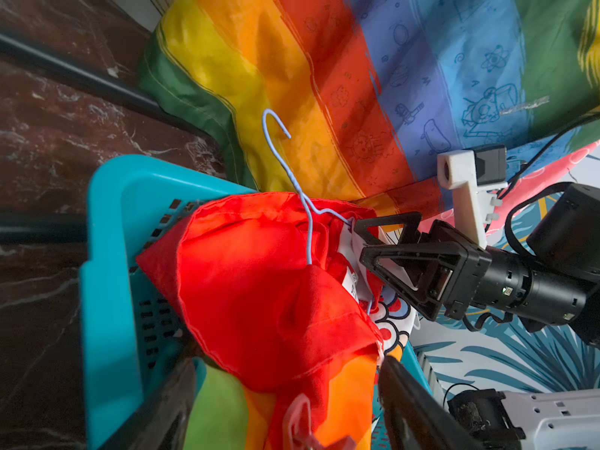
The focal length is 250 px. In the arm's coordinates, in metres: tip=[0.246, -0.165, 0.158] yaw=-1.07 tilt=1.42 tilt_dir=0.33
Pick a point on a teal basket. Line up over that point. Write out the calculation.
Teal basket: at (144, 192)
Spot straight below the gripper: (210, 397)
Error right in the picture ≈ -0.070 m
Error up in the picture ≈ 0.082 m
Picture right, in the arm's axes = (cos(yaw), sin(yaw)) = (cos(-1.07), sin(-1.07)) = (0.480, -0.877)
Picture up, in the arm's axes = (-sin(yaw), cos(yaw)) = (0.877, 0.480)
Move = error right × picture right + error up × picture up = -0.070 × (0.480, -0.877) + 0.082 × (0.877, 0.480) = (0.038, 0.101) m
New position = tip + move = (0.246, -0.165) + (0.038, 0.101) = (0.284, -0.064) m
Distance to move = √(0.038² + 0.101²) = 0.108 m
Lined up to begin with (within 0.02 m)? 0.108 ≥ 0.02, so no
